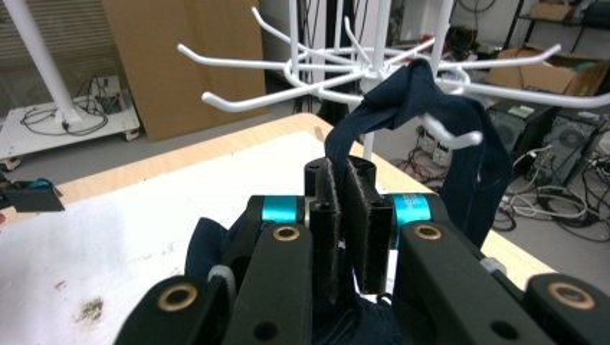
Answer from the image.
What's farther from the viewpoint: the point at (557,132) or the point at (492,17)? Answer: point at (492,17)
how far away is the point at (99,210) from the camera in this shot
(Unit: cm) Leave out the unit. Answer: 38
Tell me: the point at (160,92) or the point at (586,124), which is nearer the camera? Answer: point at (586,124)
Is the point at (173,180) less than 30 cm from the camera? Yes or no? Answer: no
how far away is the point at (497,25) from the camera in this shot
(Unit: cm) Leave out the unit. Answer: 278
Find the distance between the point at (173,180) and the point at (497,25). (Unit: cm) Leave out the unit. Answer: 331
